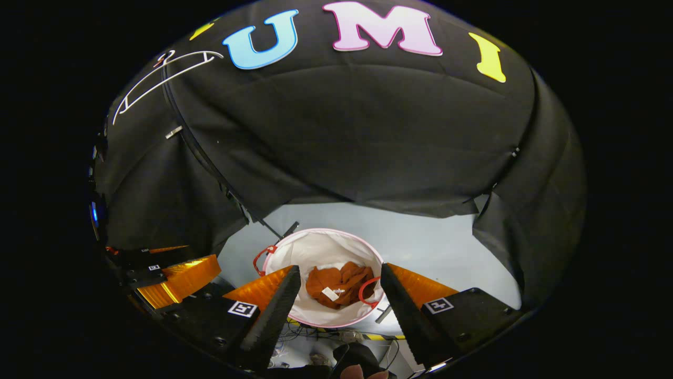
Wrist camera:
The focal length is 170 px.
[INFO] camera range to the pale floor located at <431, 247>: 813 mm
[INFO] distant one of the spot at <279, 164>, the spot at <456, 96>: the spot at <279, 164>
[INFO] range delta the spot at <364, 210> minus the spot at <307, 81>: 577 mm
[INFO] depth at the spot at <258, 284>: 102 mm
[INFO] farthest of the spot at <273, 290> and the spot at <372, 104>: the spot at <372, 104>
